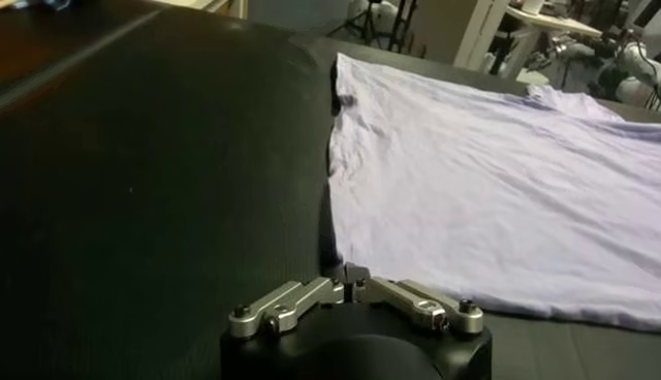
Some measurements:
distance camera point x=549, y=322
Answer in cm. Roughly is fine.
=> Somewhere near 24 cm.
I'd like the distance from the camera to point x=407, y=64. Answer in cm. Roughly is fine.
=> I'd say 58 cm.
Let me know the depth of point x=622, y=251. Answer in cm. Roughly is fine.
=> About 30 cm from the camera.
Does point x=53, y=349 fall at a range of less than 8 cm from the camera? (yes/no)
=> No.
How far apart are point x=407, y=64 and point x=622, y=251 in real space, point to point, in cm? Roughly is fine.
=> My estimate is 41 cm.
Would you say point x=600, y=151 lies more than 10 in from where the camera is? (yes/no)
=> Yes.
